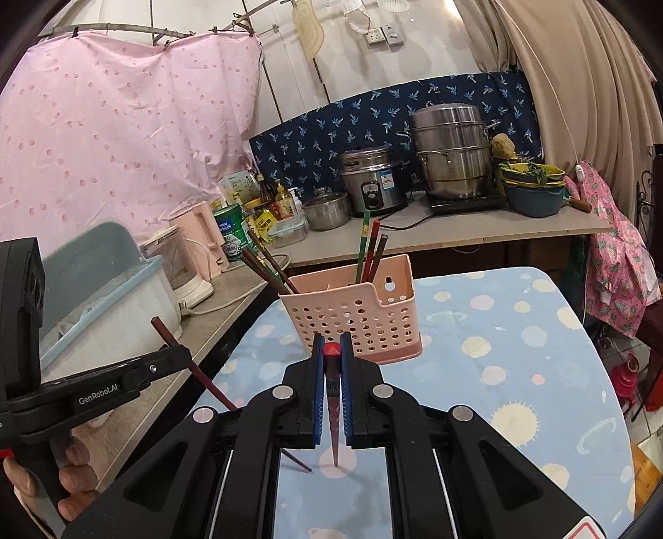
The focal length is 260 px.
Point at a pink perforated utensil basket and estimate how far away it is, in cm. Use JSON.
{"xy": [378, 311], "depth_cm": 34.1}
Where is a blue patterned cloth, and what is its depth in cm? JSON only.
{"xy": [298, 152], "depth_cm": 120.0}
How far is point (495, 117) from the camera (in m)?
0.81
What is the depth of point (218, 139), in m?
1.00
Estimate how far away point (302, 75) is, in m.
1.04
